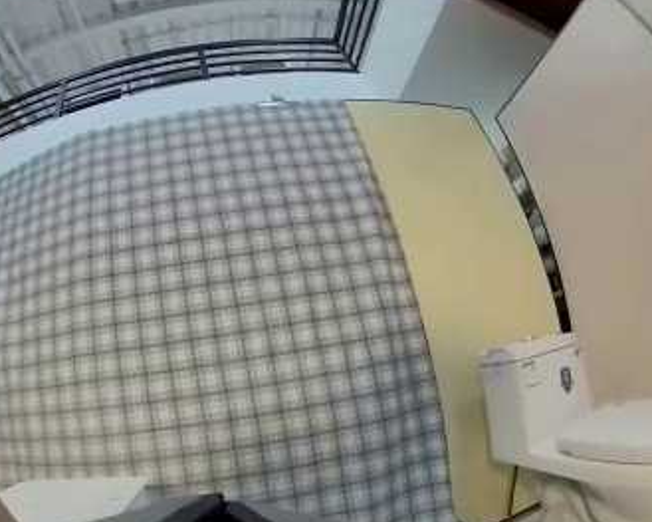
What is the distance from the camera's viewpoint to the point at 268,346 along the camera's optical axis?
32.17 inches

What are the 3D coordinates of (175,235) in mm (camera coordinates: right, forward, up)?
(-464, 889, 102)

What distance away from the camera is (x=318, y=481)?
0.687 m

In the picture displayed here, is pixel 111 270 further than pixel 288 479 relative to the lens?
Yes

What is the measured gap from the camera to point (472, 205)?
1.287m

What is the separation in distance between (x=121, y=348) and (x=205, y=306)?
10.92 inches

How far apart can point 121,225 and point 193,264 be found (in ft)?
0.961

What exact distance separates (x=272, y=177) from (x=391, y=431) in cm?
91.5

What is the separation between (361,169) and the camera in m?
1.207

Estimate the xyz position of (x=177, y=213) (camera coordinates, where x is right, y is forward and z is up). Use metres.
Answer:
(-0.471, 0.925, 0.177)

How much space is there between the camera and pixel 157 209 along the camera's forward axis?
0.913m

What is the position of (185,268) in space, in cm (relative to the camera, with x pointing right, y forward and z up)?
(-41.7, 84.9, -0.9)

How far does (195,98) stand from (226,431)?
2.428 m

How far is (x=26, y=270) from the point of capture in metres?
0.715

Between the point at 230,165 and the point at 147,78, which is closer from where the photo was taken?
the point at 230,165

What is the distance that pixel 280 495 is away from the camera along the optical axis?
0.640m

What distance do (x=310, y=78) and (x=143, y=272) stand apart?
95.82 inches

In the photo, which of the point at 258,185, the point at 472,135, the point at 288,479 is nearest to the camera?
the point at 288,479

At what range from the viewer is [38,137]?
174.0 centimetres

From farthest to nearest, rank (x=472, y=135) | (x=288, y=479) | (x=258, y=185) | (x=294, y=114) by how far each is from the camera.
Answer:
1. (x=472, y=135)
2. (x=294, y=114)
3. (x=258, y=185)
4. (x=288, y=479)

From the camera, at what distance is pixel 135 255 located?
822 millimetres

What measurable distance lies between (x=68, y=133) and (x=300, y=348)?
2451 millimetres
